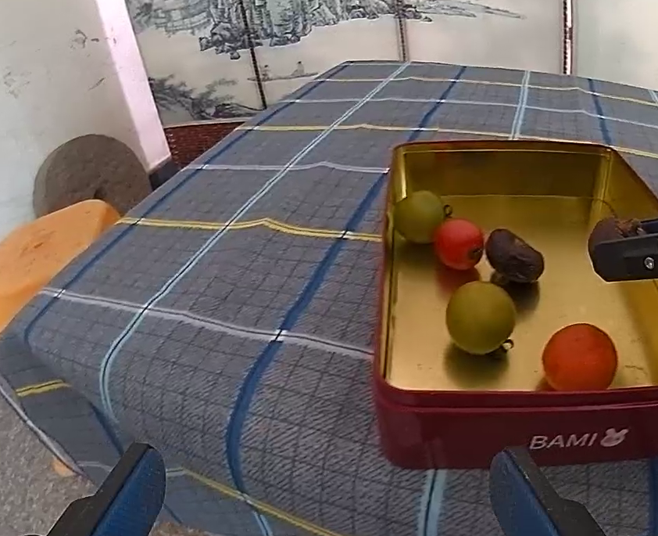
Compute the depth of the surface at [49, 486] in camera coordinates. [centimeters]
89.1 cm or so.
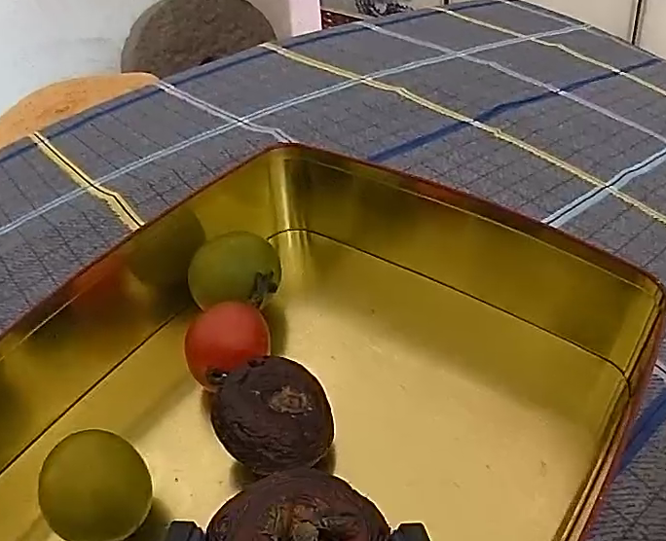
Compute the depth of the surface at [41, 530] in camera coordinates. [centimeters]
17.0 cm or so.
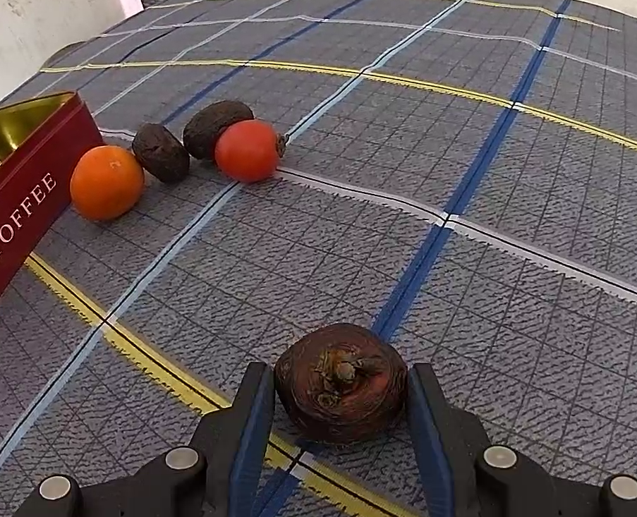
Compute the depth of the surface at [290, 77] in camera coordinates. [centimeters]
28.6 cm or so.
